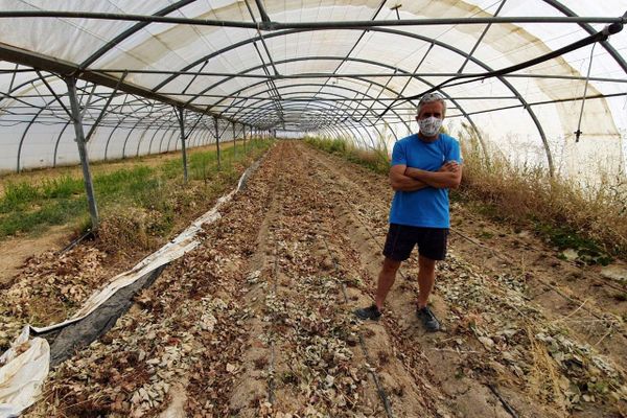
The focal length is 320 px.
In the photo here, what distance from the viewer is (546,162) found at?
22.0 feet

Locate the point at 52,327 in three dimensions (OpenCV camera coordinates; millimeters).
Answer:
(-2478, 1127, 2994)

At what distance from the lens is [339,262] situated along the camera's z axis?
14.5 feet

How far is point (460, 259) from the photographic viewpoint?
4.47 metres

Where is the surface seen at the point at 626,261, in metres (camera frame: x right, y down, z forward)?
(3.87, 0.65, 3.89)

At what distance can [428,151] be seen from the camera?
269cm

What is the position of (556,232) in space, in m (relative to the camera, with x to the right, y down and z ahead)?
(3.77, 0.36, 4.88)

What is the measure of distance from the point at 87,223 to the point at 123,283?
8.45ft

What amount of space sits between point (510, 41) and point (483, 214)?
3.12 m

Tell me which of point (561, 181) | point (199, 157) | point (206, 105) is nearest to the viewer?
point (561, 181)

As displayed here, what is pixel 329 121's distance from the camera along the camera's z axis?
851 inches

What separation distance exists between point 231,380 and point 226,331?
0.64 metres

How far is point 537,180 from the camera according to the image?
5.88 meters

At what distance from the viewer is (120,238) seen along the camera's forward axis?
5250 mm

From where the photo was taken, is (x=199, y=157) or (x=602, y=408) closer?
(x=602, y=408)

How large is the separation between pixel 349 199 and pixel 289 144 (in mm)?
32166

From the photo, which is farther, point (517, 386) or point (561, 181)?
point (561, 181)

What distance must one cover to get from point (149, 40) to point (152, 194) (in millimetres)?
3721

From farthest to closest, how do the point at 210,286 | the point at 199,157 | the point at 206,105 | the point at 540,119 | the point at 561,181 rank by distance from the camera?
1. the point at 199,157
2. the point at 206,105
3. the point at 540,119
4. the point at 561,181
5. the point at 210,286

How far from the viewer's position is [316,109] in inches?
649

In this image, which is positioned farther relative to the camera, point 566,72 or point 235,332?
point 566,72

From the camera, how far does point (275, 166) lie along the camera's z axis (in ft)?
50.5

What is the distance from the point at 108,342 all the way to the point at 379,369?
8.12ft
